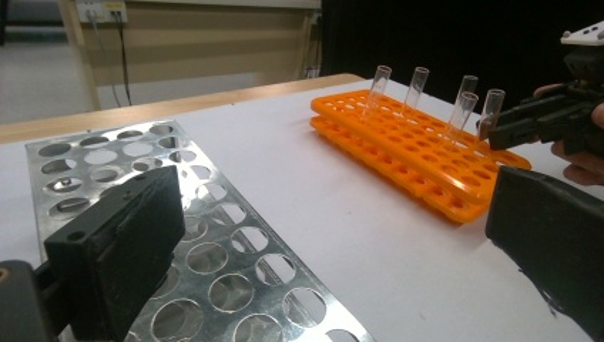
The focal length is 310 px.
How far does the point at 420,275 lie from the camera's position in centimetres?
25.0

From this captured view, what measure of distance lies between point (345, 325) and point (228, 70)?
1756 millimetres

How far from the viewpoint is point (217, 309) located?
12.8 centimetres

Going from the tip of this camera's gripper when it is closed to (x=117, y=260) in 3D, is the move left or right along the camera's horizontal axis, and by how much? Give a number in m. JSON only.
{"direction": "left", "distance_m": 0.047}

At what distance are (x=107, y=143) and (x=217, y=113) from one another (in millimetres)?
246

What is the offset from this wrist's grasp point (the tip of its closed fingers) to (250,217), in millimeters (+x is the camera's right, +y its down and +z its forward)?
(-40, 25, 67)

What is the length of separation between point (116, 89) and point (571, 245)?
168.1cm

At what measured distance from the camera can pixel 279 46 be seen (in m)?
1.817

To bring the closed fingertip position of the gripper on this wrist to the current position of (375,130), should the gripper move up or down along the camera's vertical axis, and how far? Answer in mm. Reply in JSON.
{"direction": "up", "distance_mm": 50}

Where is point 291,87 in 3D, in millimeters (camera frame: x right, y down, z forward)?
(-22, -176, 652)

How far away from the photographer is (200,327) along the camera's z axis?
0.121 metres

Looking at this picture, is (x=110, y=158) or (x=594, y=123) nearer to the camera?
(x=110, y=158)

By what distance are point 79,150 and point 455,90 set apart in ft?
4.220

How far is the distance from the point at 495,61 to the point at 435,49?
24.1cm

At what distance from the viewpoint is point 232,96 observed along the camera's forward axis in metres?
0.582

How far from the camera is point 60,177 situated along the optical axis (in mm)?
186

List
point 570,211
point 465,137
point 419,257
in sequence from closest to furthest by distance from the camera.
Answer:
point 570,211, point 419,257, point 465,137

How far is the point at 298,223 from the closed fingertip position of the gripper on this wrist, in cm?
17.9

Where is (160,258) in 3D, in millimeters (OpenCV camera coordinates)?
(-35, 22, 76)

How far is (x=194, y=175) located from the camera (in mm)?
204

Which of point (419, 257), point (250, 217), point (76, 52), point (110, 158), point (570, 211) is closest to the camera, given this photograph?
point (570, 211)

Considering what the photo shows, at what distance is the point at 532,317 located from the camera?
0.229 m

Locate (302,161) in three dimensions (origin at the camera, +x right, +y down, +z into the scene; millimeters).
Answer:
(1, -11, 374)

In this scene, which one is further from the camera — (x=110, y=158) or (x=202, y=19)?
(x=202, y=19)

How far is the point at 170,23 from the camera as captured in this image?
140.5 centimetres

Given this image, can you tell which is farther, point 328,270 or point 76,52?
point 76,52

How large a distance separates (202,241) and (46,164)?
0.125m
